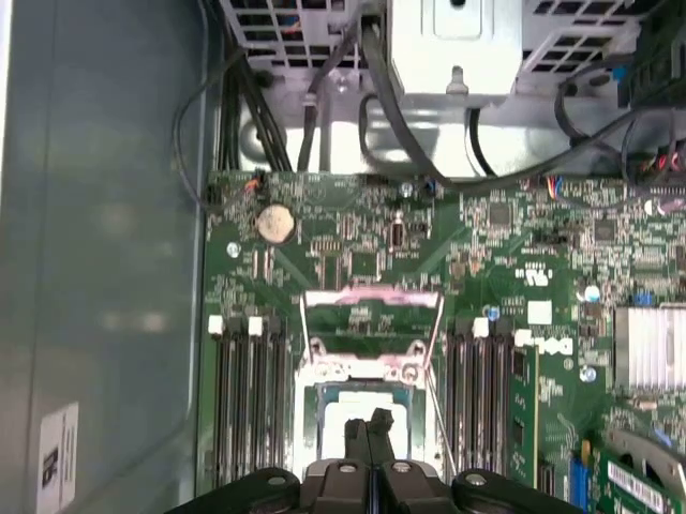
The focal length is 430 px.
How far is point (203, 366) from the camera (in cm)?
23.4
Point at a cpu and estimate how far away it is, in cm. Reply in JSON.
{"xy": [345, 406], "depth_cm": 22.5}
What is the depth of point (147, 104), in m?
0.174
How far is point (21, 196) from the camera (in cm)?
10.8
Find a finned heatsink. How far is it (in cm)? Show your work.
Location: (649, 347)
Edge pixels: (650, 307), (650, 387)
Size in pixels = 387 − 307 = 80 px
Physical size ≈ 4.2 cm
Depth = focal length × physical size ÷ size in pixels = 430 × 4.2 ÷ 80 = 22.6 cm
